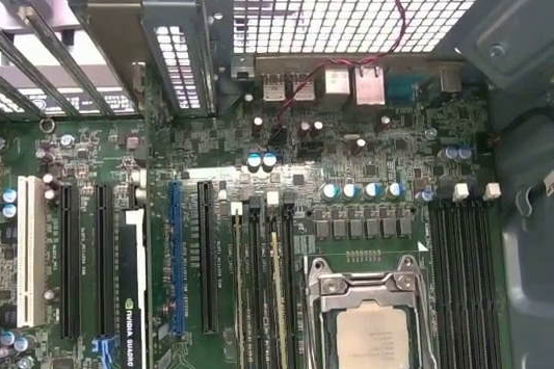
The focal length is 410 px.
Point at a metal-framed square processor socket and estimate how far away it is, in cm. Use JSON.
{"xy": [370, 353], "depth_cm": 24.3}
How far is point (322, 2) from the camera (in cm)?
18.3
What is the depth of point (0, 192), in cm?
24.4
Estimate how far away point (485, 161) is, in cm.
26.6
